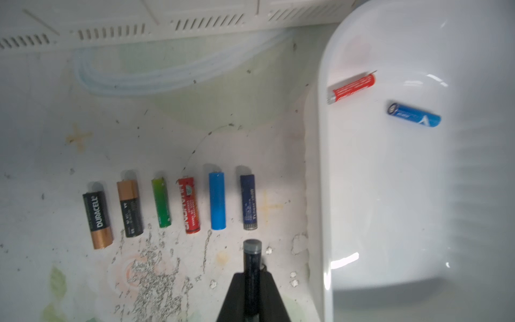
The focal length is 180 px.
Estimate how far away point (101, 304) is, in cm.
17.7
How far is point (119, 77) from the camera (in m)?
0.16
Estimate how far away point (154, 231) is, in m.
0.17
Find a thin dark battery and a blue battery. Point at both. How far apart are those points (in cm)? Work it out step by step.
Thin dark battery: at (245, 179), depth ≈ 15.9 cm
Blue battery: at (405, 112), depth ≈ 15.8 cm
Difference across the image ≈ 15.1 cm
Depth difference = 15.9 − 15.8 = 0.1 cm
Straight-line distance = √(difference across the image² + depth difference²) = √(15.1² + 0.1²) = 15.1 cm
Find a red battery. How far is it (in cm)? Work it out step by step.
Position in the image: (186, 185)
Edges: (185, 178), (193, 233)
Size in pixels = √((193 − 185)² + (233 − 178)²) = 56 px
Real size ≈ 4.6 cm
Depth = focal length × real size ÷ size in pixels = 180 × 4.6 ÷ 56 = 14.8 cm
